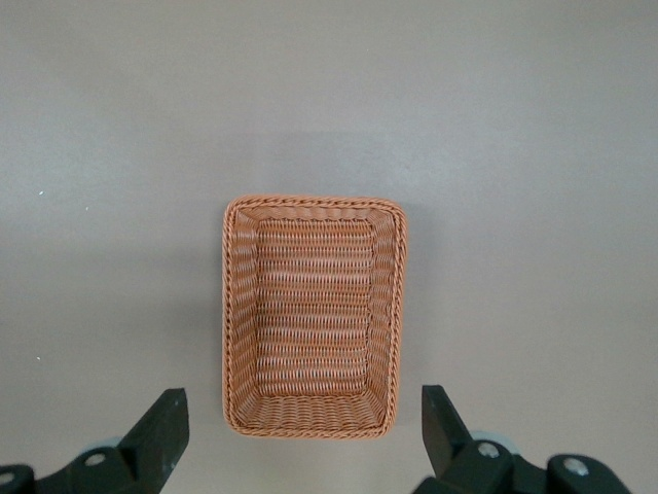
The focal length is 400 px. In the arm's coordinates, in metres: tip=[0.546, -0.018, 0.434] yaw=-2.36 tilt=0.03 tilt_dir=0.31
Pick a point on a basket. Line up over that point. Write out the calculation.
Basket: at (314, 265)
Going straight down, the gripper lands at: (328, 259)
Offset right in the picture ≈ -0.021 m
Offset up in the picture ≈ -0.009 m
Picture right, in the arm's axes = (cos(yaw), sin(yaw)) = (cos(-2.36), sin(-2.36)) = (-0.710, -0.704)
Picture up, in the arm's axes = (-sin(yaw), cos(yaw)) = (0.704, -0.710)
Move = offset right · picture right + offset up · picture up = -0.021 · (-0.710, -0.704) + (-0.009) · (0.704, -0.710) = (0.009, 0.021) m
Target = tip + move = (0.546, -0.018) + (0.009, 0.021) = (0.555, 0.003) m
Distance to move = √(0.009² + 0.021²) = 0.023 m
Lined up already (within 0.02 m)? 0.023 ≥ 0.02, so no
